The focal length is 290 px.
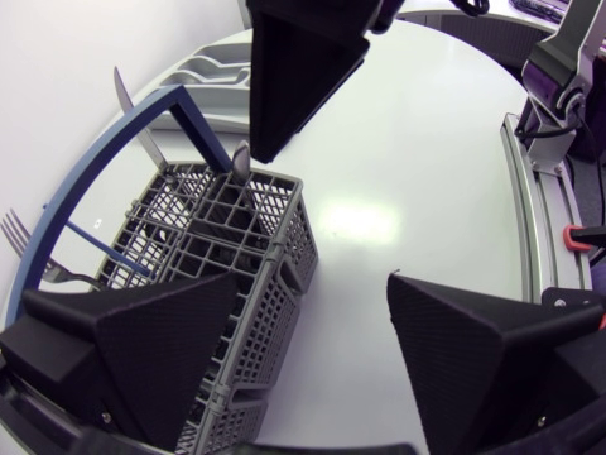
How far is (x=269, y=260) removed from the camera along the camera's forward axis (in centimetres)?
17.7

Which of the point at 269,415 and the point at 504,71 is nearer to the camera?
the point at 269,415

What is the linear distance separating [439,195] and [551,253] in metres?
0.15

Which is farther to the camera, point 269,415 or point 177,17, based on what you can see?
point 177,17

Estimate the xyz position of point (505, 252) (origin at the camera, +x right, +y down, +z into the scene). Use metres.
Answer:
(0.226, 0.032, 0.263)

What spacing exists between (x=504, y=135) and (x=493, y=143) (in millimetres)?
23

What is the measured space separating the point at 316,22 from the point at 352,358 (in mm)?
259

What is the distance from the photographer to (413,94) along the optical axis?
42.9 centimetres

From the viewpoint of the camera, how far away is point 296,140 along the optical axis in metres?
0.41

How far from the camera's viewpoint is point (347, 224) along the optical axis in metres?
0.32

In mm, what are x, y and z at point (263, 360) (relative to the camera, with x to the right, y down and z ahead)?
(-32, 103, 203)

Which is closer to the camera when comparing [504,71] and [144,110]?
[144,110]

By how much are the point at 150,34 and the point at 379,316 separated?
945 mm

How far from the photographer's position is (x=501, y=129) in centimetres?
34.5

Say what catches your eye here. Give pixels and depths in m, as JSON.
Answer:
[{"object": "basket", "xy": [210, 240], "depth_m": 0.191}]

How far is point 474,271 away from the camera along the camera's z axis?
0.26 metres

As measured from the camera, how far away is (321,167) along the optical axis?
372mm

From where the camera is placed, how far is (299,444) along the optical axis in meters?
0.21
